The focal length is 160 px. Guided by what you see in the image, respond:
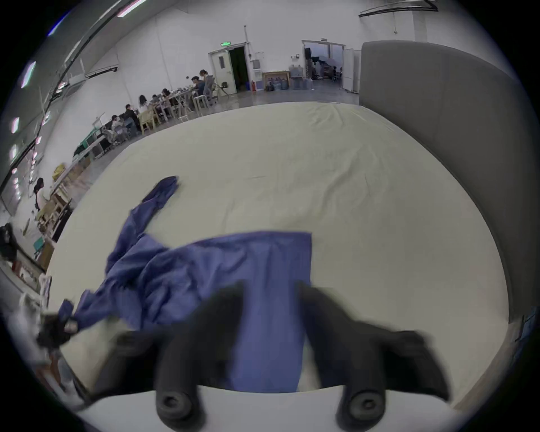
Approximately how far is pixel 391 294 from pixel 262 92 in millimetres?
6294

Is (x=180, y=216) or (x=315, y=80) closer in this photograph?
(x=180, y=216)

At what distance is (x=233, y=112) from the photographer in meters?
0.842

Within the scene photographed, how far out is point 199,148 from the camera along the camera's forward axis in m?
0.527

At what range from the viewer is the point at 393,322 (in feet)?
0.476

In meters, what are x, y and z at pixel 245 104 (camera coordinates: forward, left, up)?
(3.528, 0.637, 2.957)

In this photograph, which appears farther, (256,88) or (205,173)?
(256,88)

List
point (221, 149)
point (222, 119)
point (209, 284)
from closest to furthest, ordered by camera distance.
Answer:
1. point (209, 284)
2. point (221, 149)
3. point (222, 119)

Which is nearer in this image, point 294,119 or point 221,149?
point 221,149

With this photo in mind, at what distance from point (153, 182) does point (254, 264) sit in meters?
0.450

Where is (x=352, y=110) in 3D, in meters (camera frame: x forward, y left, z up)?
(0.712, -0.475, 0.609)

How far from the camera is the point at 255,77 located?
4.582 metres

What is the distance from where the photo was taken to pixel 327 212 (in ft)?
0.910

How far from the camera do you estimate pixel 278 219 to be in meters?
0.279

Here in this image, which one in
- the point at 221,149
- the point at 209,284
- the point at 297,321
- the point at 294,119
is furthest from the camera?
the point at 294,119

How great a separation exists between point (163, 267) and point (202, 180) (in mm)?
246

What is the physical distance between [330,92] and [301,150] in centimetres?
571.4

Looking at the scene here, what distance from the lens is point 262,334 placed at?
0.539 feet

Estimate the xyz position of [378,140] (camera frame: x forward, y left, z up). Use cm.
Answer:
(45.3, -39.7, 27.5)

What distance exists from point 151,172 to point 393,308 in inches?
29.83

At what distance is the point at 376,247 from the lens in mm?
221

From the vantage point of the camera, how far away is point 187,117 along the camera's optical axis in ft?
11.576

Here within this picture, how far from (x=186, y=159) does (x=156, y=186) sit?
179 mm
